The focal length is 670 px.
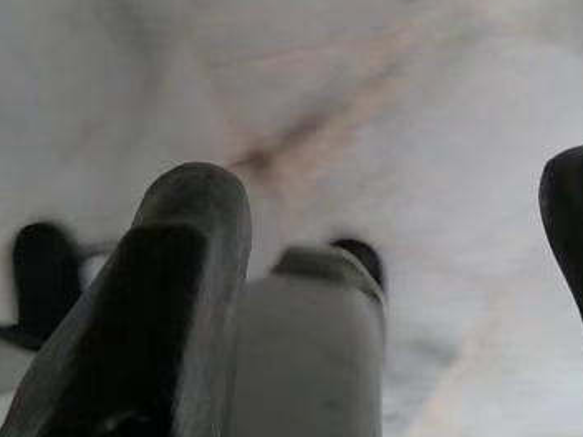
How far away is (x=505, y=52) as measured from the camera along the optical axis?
23.99 inches

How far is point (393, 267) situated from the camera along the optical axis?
634mm

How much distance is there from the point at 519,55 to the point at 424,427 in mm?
361

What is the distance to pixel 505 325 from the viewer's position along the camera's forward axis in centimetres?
62.8

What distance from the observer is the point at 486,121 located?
61.5cm

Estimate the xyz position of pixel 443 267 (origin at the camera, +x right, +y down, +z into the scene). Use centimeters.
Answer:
(14.2, 4.5, 62.9)

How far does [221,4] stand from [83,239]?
0.264m

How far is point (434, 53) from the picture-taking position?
0.615 meters

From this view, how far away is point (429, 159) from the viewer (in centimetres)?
62.3

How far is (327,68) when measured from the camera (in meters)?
0.626

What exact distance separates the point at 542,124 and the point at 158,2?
38.7 centimetres

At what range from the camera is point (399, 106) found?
2.041ft

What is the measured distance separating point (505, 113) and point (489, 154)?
4.2 cm

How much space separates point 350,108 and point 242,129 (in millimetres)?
105

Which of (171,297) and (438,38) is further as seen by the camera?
(438,38)

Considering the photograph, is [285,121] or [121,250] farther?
[285,121]

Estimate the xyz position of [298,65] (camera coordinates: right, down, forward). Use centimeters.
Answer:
(0.7, -14.7, 62.9)

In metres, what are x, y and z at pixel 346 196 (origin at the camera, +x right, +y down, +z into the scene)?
(0.053, -0.022, 0.634)

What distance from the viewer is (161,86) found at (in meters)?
0.646

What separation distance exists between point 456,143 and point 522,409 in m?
0.255

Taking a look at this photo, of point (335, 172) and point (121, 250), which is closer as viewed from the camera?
point (121, 250)
